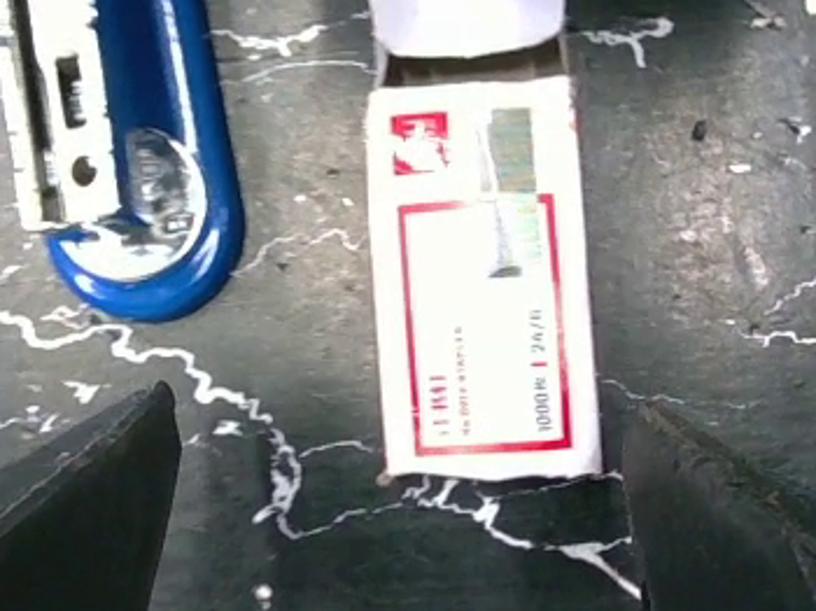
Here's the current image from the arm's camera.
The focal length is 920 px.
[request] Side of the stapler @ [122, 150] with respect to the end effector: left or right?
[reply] left
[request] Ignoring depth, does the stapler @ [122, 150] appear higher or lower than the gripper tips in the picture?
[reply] higher
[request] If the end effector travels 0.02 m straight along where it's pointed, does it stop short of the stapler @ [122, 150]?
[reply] yes
